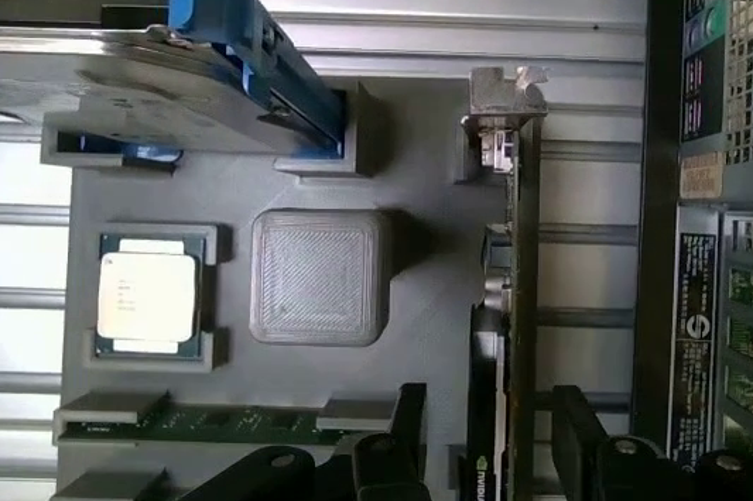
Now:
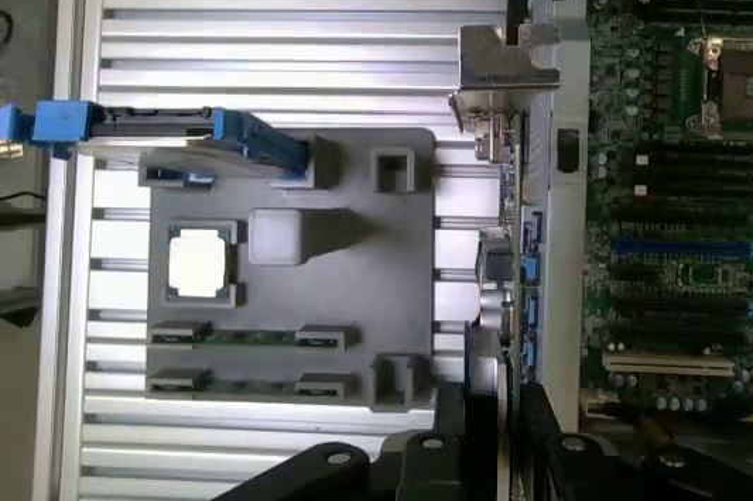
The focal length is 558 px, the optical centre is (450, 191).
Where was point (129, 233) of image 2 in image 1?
[31, 245]
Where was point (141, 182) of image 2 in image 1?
[48, 158]
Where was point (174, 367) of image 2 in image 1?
[104, 471]
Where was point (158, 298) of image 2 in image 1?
[80, 354]
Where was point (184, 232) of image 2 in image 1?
[126, 243]
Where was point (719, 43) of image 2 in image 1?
out of view
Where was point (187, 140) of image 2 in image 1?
[103, 37]
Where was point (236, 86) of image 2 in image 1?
hidden
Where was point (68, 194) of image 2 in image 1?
out of view
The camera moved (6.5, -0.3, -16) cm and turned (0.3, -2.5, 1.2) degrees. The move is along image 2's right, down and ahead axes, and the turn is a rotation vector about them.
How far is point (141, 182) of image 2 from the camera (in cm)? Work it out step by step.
Match in image 1: (48, 158)
Lens distortion: small
With the camera's turn undone = (48, 158) rotated by (-0.3, 2.5, -1.2) degrees = (83, 170)
Disparity in x = 83 − 141 = -58 px
Pixels from centre = 83 − 450 = -367 px
Depth = (focal length × move right − pixels from centre × move ahead) / disparity = (558 × 6.5 − (-367) × (-16)) / (-58) = (3627 − 5872) / (-58) = -2245 / (-58) = 38.7 cm
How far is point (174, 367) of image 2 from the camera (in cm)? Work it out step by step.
Match in image 1: (104, 471)
Lens distortion: small
With the camera's turn undone = (104, 471) rotated by (-0.3, 2.5, -1.2) degrees = (142, 474)
Disparity in y = 474 − 367 = 107 px
Pixels from centre = 474 − 191 = 283 px
Depth = (focal length × move down − pixels from centre × move ahead) / disparity = (558 × (-0.3) − 283 × (-16)) / 107 = (-167.4 − (-4528)) / 107 = 4360.6 / 107 = 40.8 cm
